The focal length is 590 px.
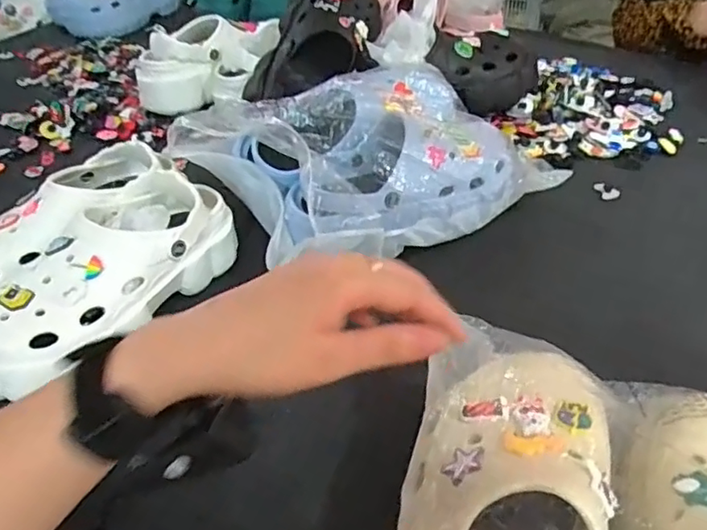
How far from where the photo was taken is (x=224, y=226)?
577 mm

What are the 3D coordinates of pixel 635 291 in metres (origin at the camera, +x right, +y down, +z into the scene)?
(0.266, 0.025, 0.554)

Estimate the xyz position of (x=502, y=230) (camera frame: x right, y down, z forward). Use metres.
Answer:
(0.162, -0.037, 0.634)

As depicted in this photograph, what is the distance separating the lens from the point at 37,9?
4.456ft

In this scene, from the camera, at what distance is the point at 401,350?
11.13 inches

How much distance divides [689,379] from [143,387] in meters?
0.429

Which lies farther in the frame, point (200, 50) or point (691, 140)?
point (200, 50)

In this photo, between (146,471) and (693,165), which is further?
(693,165)

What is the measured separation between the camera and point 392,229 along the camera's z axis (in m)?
0.556

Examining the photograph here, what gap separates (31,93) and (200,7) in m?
0.368

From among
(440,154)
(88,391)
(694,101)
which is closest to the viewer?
(88,391)

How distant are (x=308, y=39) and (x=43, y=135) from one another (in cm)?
42.7

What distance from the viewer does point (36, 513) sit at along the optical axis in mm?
283

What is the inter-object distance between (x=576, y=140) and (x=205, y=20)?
1.826 ft

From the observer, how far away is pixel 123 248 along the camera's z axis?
51.0 centimetres

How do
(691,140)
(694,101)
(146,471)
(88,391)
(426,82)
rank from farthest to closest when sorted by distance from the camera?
(694,101) > (691,140) > (426,82) > (146,471) > (88,391)

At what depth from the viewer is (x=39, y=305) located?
1.600 feet

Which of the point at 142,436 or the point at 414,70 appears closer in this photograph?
the point at 142,436

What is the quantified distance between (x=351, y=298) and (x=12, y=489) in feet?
0.574

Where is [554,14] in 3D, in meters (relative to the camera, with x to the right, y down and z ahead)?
(0.887, -1.108, 2.591)

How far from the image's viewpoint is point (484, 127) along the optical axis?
25.09 inches

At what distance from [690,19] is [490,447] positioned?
0.837 m

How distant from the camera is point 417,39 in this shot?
2.405ft
